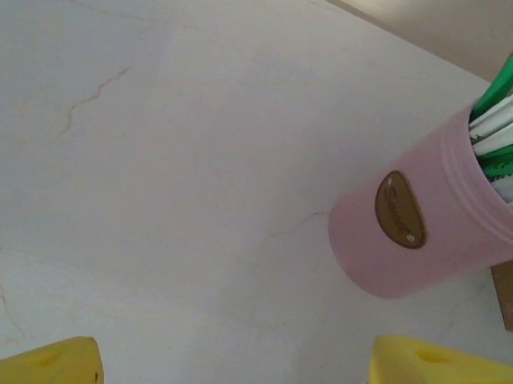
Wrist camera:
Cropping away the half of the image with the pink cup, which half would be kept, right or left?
left
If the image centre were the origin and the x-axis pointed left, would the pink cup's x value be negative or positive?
negative
